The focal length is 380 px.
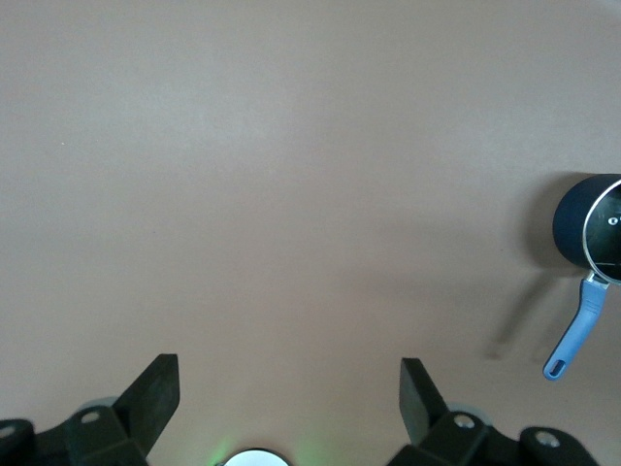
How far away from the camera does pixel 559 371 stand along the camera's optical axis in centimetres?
56.7

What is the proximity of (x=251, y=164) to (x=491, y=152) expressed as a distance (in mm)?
391

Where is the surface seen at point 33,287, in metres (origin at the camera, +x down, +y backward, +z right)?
(0.089, -0.658, -0.495)

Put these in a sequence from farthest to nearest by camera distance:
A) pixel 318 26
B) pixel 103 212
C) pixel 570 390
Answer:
pixel 570 390 > pixel 103 212 > pixel 318 26

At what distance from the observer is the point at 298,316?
66.1 cm

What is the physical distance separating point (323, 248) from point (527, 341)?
1.310 feet

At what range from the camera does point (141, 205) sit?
0.630 metres

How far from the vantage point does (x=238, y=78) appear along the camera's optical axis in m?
0.593

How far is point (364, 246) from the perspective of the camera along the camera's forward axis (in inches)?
25.10

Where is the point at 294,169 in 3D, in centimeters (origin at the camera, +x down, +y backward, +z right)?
(-11.1, -61.6, -3.1)

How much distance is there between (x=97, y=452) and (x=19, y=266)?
0.730 m

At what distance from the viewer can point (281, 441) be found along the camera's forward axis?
0.704 m

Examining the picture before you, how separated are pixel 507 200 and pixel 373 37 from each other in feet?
1.122

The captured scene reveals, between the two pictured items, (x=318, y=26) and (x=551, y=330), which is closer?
(x=318, y=26)

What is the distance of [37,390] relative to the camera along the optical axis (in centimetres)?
69.4

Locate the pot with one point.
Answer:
(592, 217)

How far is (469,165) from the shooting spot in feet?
2.010
